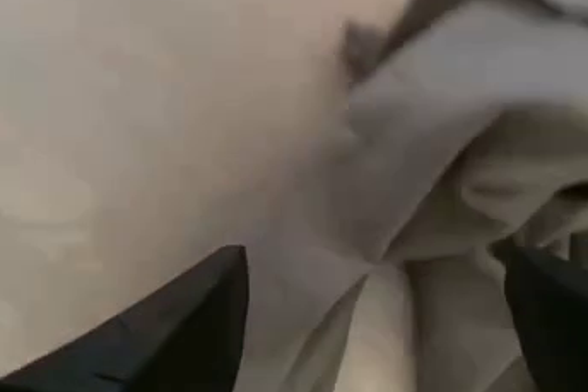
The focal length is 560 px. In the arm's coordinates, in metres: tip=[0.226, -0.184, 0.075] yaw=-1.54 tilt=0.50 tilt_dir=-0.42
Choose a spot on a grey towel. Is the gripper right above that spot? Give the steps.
Grey towel: at (570, 100)
Spot straight below the gripper: (333, 255)
Offset right in the picture ≈ 0.046 m
Offset up in the picture ≈ 0.037 m
Picture right, in the arm's axes = (cos(yaw), sin(yaw)) = (cos(-1.54), sin(-1.54)) = (0.031, -1.000)
Picture up, in the arm's axes = (-sin(yaw), cos(yaw)) = (1.000, 0.031)
Move = offset right × picture right + offset up × picture up = 0.046 × (0.031, -1.000) + 0.037 × (1.000, 0.031) = (0.038, -0.045) m
Goal = tip + move = (0.226, -0.184) + (0.038, -0.045) = (0.264, -0.229) m
Length of the move = √(0.038² + (-0.045)²) = 0.059 m
Lined up (within 0.02 m)? 0.059 ≥ 0.02, so no
